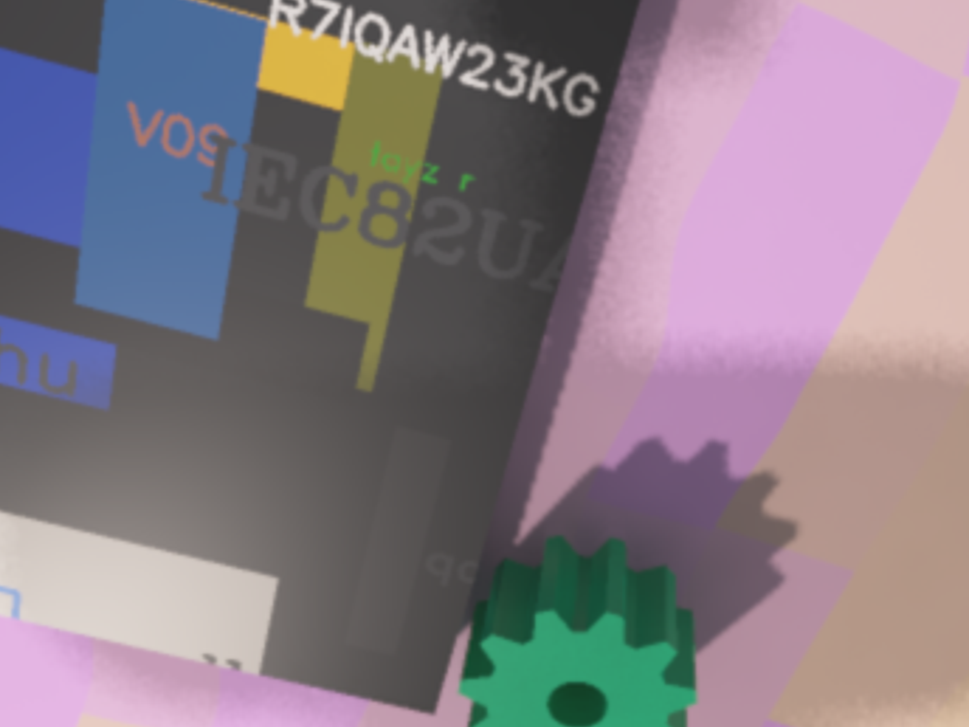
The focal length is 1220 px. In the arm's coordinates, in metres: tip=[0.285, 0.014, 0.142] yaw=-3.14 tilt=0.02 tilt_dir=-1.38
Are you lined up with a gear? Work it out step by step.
Gear: at (581, 641)
Where the gripper would land: (577, 343)
Offset right in the picture: about 0.001 m
Offset up in the picture: about -0.040 m
Picture right, in the arm's axes = (cos(yaw), sin(yaw)) = (cos(-3.14), sin(-3.14)) = (-1.000, -0.002)
Picture up, in the arm's axes = (-sin(yaw), cos(yaw)) = (0.002, -1.000)
Move = offset right * picture right + offset up * picture up = 0.001 * (-1.000, -0.002) + (-0.040) * (0.002, -1.000) = (-0.001, 0.040) m
Target = tip + move = (0.285, 0.014) + (-0.001, 0.040) = (0.284, 0.054) m
Length of the move = sqrt((-0.001)^2 + 0.040^2) = 0.040 m
Lined up (within 0.02 m)? 0.040 >= 0.02, so no
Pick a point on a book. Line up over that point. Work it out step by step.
Book: at (249, 190)
Where the gripper would land: (577, 343)
Offset right in the picture: about -0.042 m
Offset up in the picture: about 0.027 m
Picture right, in the arm's axes = (cos(yaw), sin(yaw)) = (cos(-3.14), sin(-3.14)) = (-1.000, -0.002)
Picture up, in the arm's axes = (-sin(yaw), cos(yaw)) = (0.002, -1.000)
Move = offset right * picture right + offset up * picture up = -0.042 * (-1.000, -0.002) + 0.027 * (0.002, -1.000) = (0.042, -0.027) m
Target = tip + move = (0.285, 0.014) + (0.042, -0.027) = (0.327, -0.013) m
Length of the move = sqrt(0.042^2 + (-0.027)^2) = 0.050 m
Lined up already (within 0.02 m)? 0.050 >= 0.02, so no
